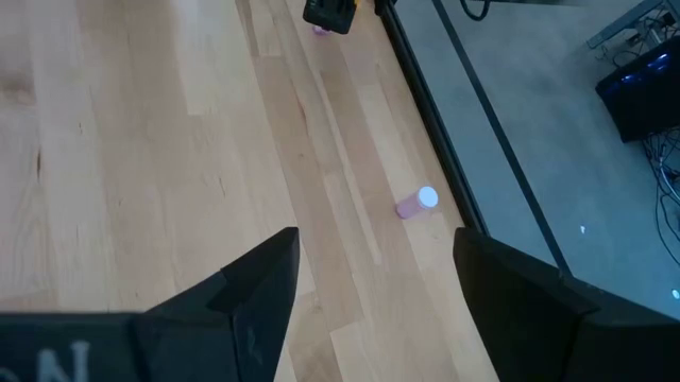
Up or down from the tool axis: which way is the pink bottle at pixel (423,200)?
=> down
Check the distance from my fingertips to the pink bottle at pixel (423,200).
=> 320 mm
